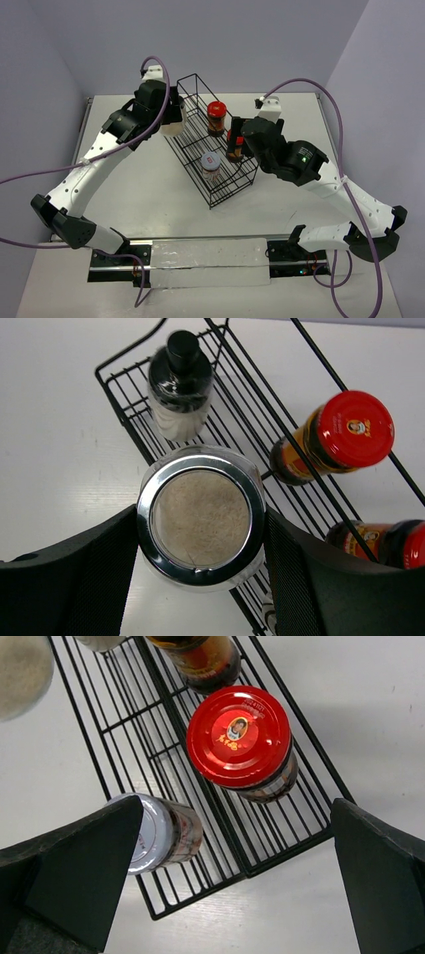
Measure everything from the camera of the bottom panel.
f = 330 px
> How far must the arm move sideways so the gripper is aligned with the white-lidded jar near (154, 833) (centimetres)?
It's 6.3 centimetres to the left.
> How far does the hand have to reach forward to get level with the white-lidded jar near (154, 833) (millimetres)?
34 millimetres from the fingertips.
